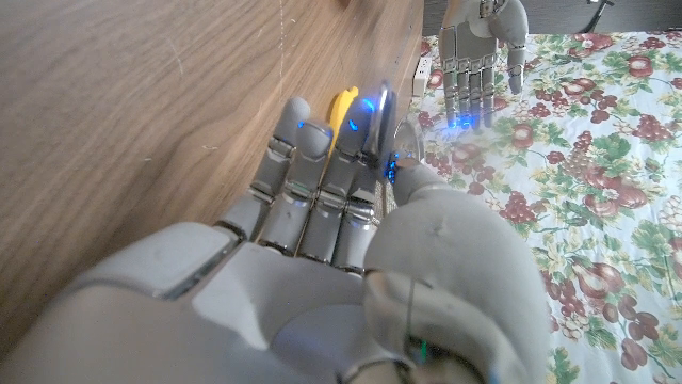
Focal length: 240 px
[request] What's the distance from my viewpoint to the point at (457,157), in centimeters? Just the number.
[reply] 75.5
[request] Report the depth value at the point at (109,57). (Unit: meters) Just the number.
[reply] 0.123
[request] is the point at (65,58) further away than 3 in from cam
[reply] Yes.
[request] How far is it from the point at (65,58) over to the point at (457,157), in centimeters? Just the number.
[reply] 80.9
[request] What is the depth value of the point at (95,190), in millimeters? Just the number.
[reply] 127
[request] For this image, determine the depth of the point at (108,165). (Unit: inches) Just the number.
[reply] 5.1
